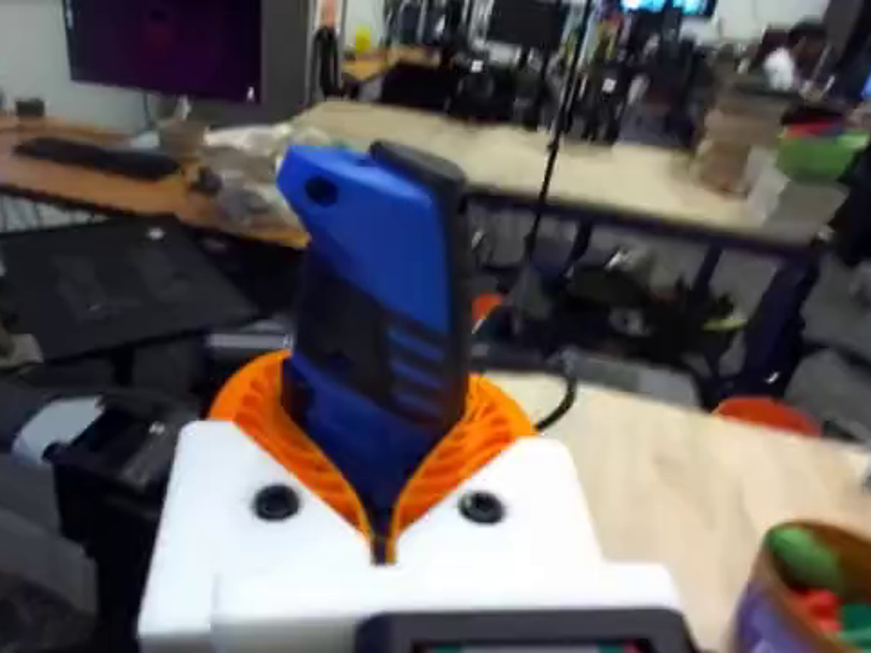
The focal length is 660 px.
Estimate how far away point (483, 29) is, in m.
4.248
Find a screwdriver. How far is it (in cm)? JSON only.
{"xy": [374, 363], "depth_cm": 15.5}
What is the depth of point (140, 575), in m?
0.358
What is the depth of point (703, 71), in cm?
492.2
